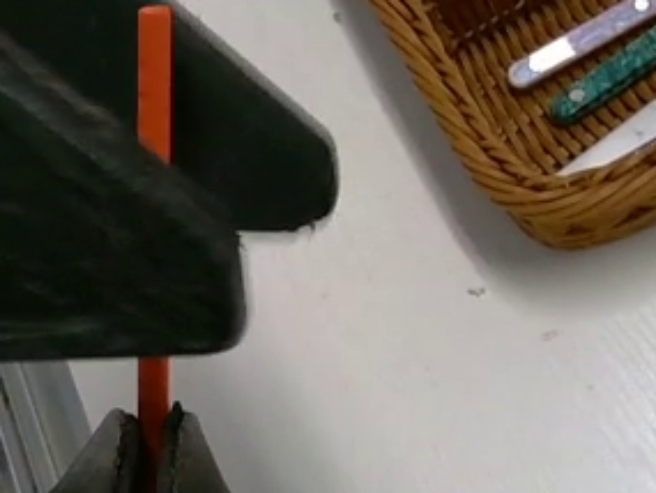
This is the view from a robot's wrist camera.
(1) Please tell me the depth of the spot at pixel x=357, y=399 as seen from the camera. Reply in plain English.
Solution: The depth is 0.39m.
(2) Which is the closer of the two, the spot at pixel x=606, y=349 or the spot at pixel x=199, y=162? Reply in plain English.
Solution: The spot at pixel x=199, y=162 is closer.
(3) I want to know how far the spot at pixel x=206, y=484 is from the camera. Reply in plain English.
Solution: About 0.10m.
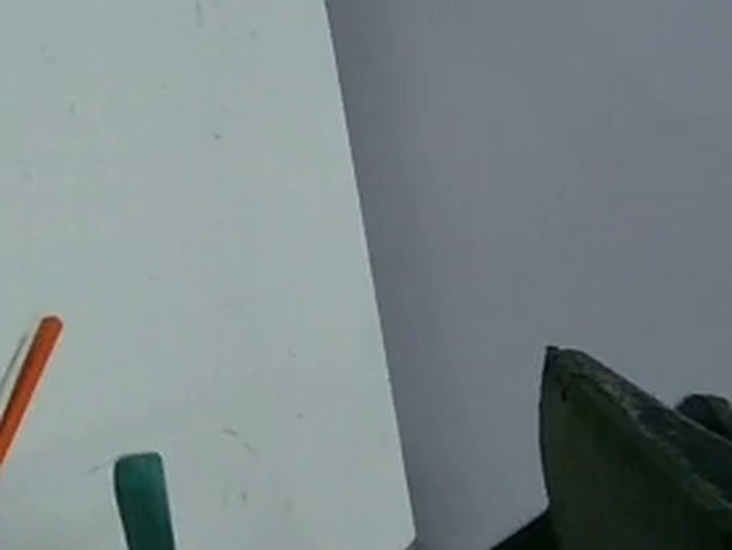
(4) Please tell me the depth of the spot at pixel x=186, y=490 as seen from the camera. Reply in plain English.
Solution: The depth is 0.50m.
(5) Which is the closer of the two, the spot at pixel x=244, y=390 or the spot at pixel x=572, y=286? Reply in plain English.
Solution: The spot at pixel x=244, y=390 is closer.
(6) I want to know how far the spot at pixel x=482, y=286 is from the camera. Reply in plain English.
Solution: About 0.79m.
